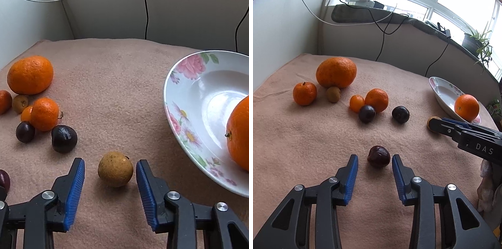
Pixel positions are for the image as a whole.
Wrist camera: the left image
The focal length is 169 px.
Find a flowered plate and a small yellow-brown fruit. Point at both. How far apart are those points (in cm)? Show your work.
Flowered plate: at (189, 101), depth ≈ 14.7 cm
Small yellow-brown fruit: at (115, 169), depth ≈ 11.5 cm
Difference in the image plane ≈ 8.9 cm
Depth difference = 14.7 - 11.5 = 3.2 cm
Distance = √(difference in the image plane² + depth difference²) = √(8.9² + 3.2²) = 9.5 cm
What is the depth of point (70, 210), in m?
0.071
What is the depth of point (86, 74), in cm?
23.8
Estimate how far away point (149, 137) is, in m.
0.152
